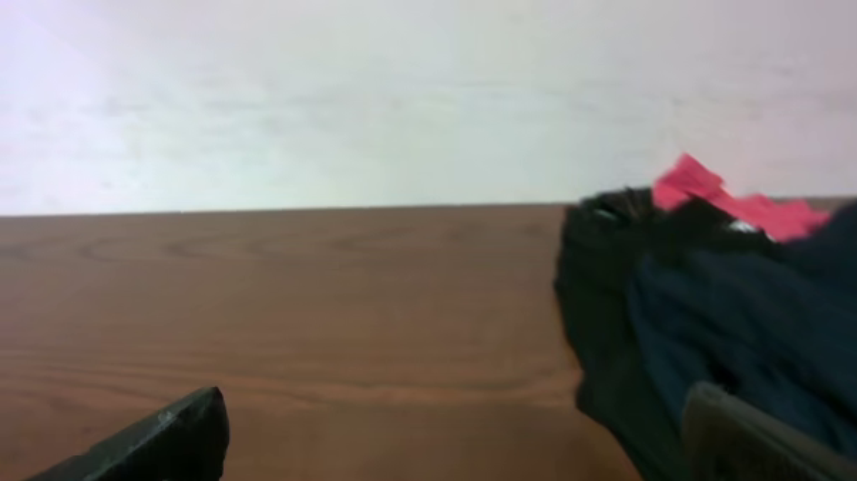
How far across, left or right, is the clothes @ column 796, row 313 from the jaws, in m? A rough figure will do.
right 0.26 metres

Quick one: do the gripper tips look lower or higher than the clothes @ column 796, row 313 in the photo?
lower

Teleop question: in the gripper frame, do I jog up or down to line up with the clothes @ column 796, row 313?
down

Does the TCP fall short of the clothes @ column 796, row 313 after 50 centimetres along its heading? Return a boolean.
false

